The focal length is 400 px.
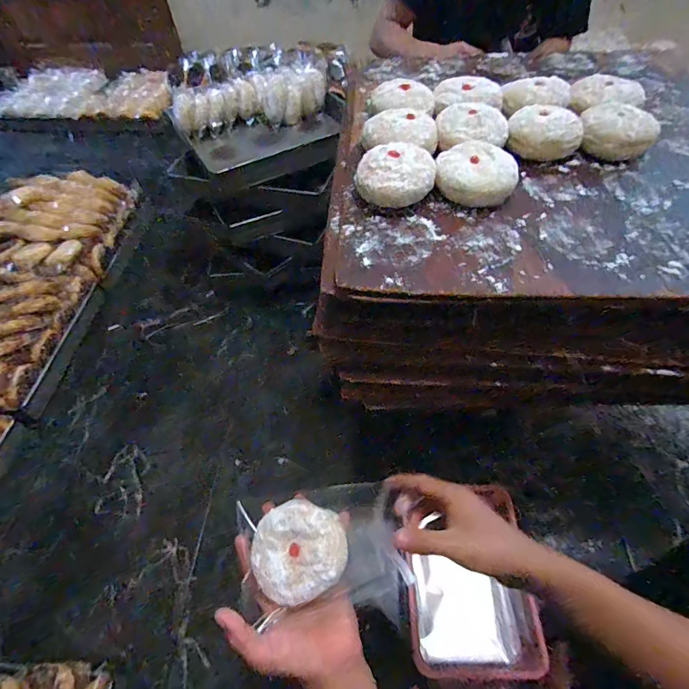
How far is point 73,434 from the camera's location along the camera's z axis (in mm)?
934

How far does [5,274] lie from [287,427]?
806 millimetres

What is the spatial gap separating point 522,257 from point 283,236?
29.54 inches

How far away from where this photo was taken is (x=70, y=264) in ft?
3.56

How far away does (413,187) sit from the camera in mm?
428

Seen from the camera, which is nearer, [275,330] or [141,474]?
[141,474]

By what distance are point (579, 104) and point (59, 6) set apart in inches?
94.58

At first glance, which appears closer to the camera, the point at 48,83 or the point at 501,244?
the point at 501,244

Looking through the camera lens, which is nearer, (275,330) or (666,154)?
(666,154)

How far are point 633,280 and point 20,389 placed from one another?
3.773ft

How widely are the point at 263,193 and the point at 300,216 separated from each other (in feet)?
0.35

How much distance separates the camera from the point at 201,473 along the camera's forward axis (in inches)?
33.84

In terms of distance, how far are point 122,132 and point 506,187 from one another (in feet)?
6.33

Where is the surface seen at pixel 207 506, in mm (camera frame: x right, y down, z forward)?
(-278, 330, 815)

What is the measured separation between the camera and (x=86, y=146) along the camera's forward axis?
1717 mm

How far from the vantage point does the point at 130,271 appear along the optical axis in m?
1.18

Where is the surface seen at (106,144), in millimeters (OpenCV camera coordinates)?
(-1029, -863, 1729)

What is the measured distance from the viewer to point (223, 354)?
3.460ft

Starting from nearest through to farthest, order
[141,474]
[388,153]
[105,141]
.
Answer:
1. [388,153]
2. [141,474]
3. [105,141]

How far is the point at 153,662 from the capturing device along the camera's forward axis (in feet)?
2.22

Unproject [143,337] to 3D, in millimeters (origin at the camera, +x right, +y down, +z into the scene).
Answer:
(-554, -19, 1103)

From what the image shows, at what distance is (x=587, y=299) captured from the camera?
0.38m

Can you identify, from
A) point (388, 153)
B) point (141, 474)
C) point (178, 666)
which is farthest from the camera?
point (141, 474)
